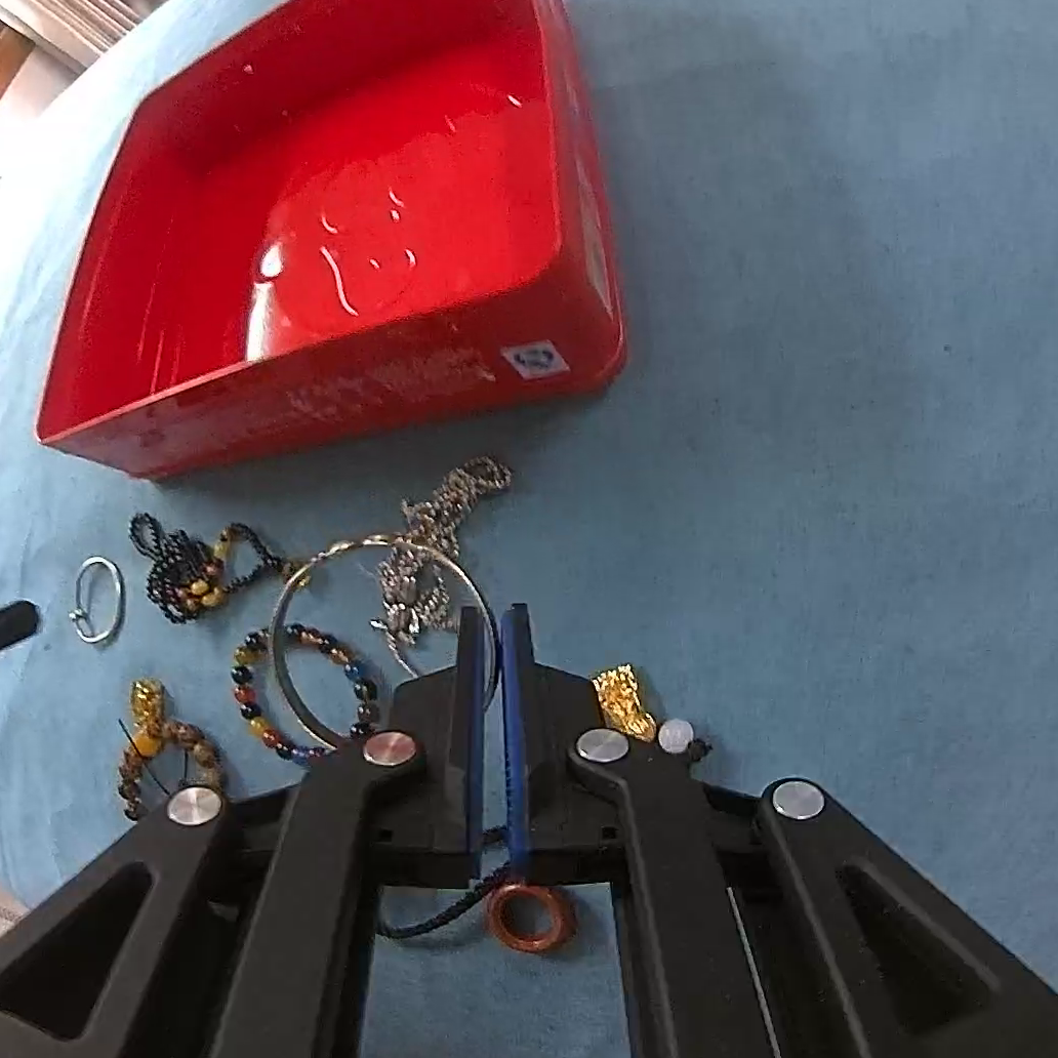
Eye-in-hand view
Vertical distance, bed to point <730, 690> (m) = 0.000
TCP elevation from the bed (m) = 0.064
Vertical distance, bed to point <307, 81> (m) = 0.017
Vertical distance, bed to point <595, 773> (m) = 0.108
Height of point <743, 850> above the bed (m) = 0.109
